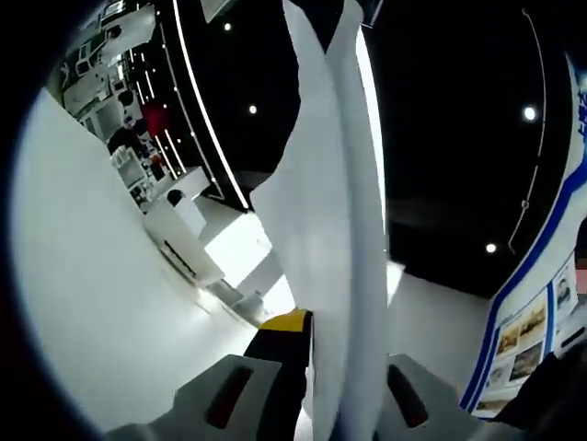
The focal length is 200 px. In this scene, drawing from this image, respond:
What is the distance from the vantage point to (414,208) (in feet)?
7.107

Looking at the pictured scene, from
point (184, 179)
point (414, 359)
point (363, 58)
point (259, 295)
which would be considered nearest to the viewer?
point (363, 58)

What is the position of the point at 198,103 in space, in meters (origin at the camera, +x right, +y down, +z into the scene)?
(-2.228, -2.619, 3.436)

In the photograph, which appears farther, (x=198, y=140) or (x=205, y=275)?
(x=198, y=140)

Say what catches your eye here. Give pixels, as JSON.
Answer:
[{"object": "white table", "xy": [101, 302]}, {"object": "papers", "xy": [331, 228]}]

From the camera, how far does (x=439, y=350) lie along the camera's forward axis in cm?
143.4

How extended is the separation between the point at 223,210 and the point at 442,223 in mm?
5292

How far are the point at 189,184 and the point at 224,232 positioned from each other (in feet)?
6.238

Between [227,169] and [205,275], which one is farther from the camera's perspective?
[227,169]

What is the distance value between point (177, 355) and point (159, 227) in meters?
0.616

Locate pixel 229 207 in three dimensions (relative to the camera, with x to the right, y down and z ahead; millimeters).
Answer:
(-1881, -374, 5486)

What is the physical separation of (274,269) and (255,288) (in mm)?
486

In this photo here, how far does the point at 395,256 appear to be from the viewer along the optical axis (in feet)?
9.148

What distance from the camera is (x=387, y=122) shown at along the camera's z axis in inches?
70.90

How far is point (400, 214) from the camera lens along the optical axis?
2.356 m

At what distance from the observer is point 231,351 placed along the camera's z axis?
1.064 feet

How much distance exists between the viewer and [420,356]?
1502 millimetres

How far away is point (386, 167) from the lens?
212.0cm
